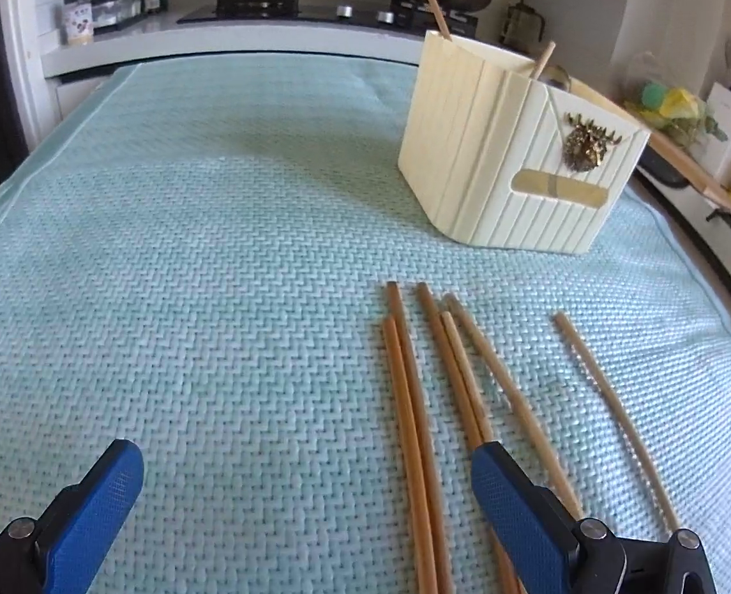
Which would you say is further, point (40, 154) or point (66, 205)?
point (40, 154)

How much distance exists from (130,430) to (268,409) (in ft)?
0.20

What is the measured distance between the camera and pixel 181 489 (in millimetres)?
125

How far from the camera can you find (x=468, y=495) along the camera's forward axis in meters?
0.15

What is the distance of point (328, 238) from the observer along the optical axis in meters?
0.24

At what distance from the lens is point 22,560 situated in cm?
4.0

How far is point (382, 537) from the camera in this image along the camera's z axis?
5.10 inches

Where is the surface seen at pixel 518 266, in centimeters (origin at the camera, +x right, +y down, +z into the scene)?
(10.8, -2.2, 26.3)

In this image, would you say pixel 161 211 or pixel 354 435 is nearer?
pixel 354 435

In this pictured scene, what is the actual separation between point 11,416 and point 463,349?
8.89 inches

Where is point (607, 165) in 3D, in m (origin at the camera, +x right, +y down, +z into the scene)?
(0.174, -0.095, 0.231)

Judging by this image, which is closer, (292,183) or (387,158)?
(292,183)

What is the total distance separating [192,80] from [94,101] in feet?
0.46

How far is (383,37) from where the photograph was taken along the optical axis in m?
0.60

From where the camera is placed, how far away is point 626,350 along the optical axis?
9.30 inches

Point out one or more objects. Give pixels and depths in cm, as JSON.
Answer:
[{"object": "light green mat", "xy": [180, 292], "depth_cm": 19.3}, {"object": "cream utensil holder", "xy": [512, 151], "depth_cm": 21.5}]

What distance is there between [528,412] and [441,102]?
19.9 centimetres

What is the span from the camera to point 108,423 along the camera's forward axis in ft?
0.44
